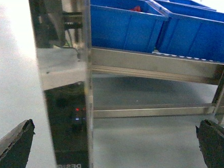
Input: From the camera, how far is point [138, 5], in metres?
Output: 1.065 m
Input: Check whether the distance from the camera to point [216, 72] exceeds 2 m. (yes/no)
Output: no
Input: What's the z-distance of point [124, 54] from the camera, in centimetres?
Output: 80.7 cm
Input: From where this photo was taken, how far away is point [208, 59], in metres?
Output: 0.949 m
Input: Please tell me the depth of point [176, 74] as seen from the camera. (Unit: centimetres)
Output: 89.2 cm
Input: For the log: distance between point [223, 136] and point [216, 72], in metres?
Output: 0.919 m
